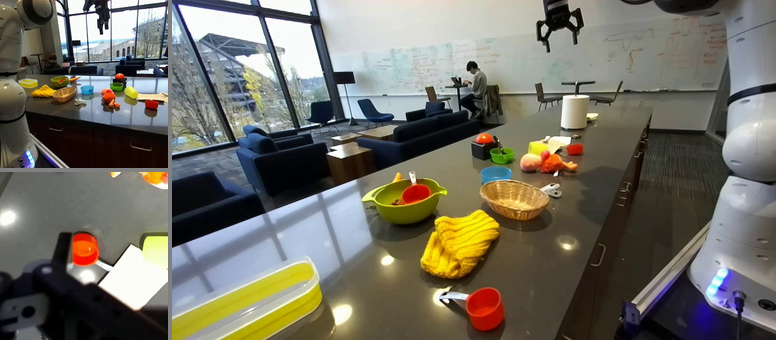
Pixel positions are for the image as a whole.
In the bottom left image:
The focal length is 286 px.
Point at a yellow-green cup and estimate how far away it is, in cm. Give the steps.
Location: (166, 249)
Opposite edges: (161, 266), (165, 236)
Span in pixels = √((165 - 161)² + (266 - 236)²) = 30 px
Actual span ≈ 6.8 cm
Distance from the camera = focal length · actual span / span in pixels = 286 · 6.8 / 30 = 64.8 cm
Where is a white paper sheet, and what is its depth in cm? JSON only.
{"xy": [137, 278], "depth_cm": 69.8}
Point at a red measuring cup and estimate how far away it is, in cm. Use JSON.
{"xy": [84, 249], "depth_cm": 68.5}
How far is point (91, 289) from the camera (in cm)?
9.6
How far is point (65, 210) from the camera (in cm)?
68.2
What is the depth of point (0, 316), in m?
0.09
